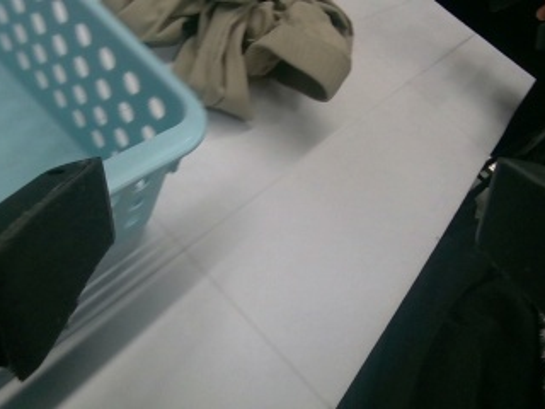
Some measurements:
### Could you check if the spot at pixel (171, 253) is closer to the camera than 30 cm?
yes

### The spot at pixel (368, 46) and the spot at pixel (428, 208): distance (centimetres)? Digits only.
20.0

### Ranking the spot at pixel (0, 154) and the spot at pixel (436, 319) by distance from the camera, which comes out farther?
spot at pixel (436, 319)

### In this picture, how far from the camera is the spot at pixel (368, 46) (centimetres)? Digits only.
38.8

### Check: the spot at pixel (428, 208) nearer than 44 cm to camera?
yes

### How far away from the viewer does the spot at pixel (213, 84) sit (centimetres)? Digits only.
23.0

